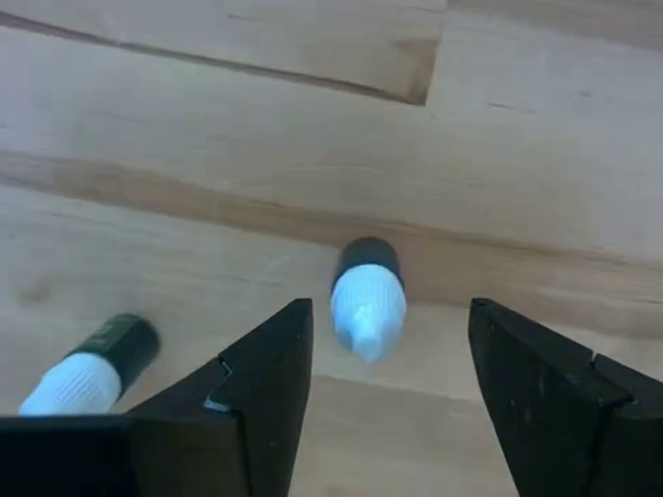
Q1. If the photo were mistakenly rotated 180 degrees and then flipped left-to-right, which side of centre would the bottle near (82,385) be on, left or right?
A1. left

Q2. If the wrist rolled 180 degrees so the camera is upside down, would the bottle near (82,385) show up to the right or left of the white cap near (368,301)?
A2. right

